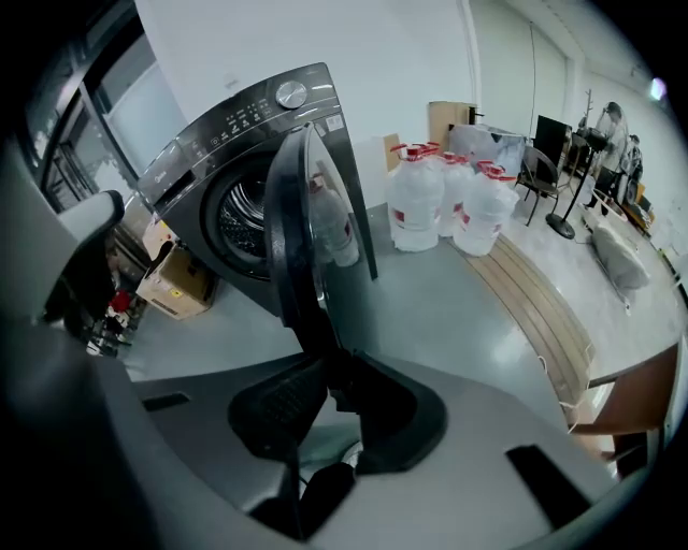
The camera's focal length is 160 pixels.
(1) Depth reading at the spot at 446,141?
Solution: 43.9 inches
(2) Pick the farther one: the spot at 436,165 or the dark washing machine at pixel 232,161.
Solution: The spot at 436,165
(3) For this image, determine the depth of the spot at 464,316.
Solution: 25.0 inches
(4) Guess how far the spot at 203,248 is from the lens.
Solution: 16.8 inches
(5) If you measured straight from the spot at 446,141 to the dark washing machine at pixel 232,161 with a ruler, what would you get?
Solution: 68.3 inches
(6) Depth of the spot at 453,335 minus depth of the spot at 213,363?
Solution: -6.3 inches
